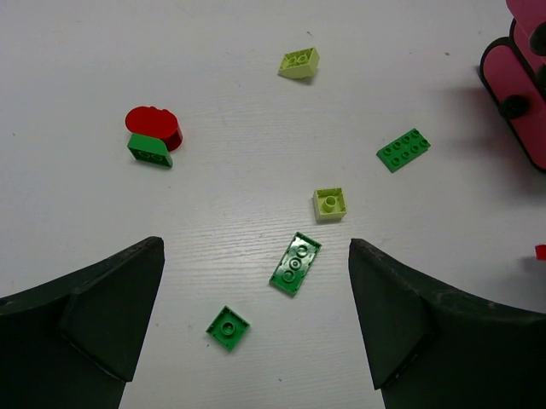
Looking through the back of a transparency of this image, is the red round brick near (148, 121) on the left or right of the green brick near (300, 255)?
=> right
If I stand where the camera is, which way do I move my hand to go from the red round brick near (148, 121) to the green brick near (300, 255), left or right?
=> right
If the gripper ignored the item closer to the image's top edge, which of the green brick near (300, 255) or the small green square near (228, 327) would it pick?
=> the small green square
